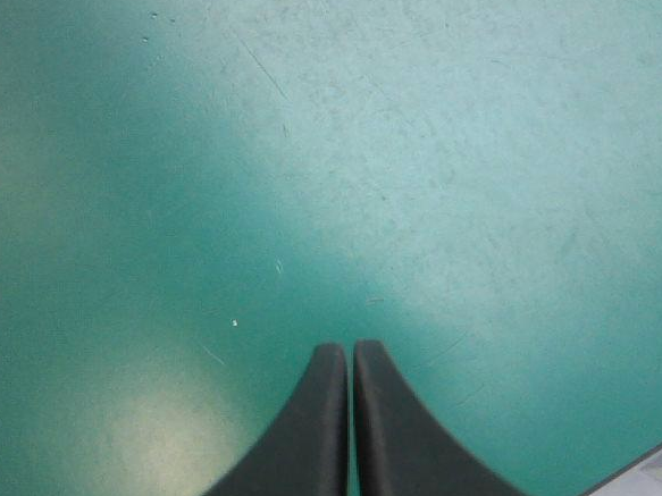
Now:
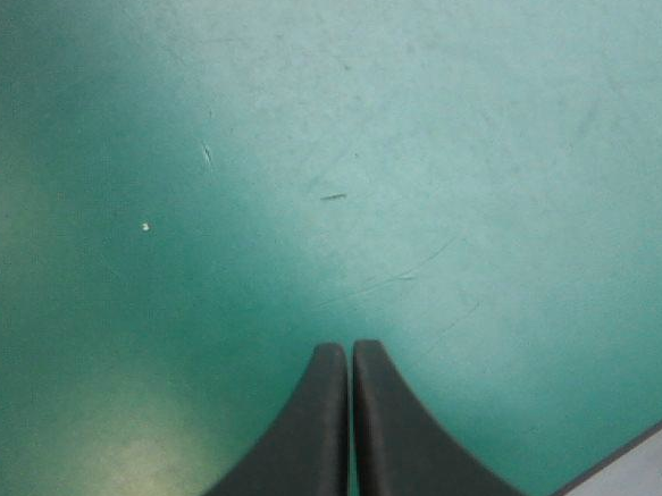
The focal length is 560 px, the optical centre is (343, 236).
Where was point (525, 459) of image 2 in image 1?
hidden
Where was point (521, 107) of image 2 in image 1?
[519, 232]
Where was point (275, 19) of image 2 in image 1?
[329, 160]
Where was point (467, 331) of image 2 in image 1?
[475, 405]
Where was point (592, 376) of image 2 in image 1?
[566, 439]
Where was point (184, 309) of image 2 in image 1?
[265, 386]
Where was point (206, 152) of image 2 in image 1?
[278, 266]
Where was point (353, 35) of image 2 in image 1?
[389, 173]
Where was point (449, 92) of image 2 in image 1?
[463, 219]
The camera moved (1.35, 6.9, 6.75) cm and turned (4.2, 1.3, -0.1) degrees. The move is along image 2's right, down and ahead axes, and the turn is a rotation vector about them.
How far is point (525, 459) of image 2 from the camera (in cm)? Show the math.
Same point in image 1: hidden, so can't triangulate
Depth ≈ 19.8 cm
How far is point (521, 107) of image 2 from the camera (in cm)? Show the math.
Same point in image 1: (519, 232)
Lens distortion: small
With the camera's turn undone = (519, 232) rotated by (-4.2, -1.3, 0.1) degrees = (505, 273)
Shift in y = 273 - 107 = 166 px
Pixels from centre = 273 - 236 = 37 px
Depth = (focal length * move down - pixels from centre * move ahead) / shift = (560 * 6.9 - 37 * 6.75) / 166 = (3864 - 249.75) / 166 = 3614.25 / 166 = 21.8 cm
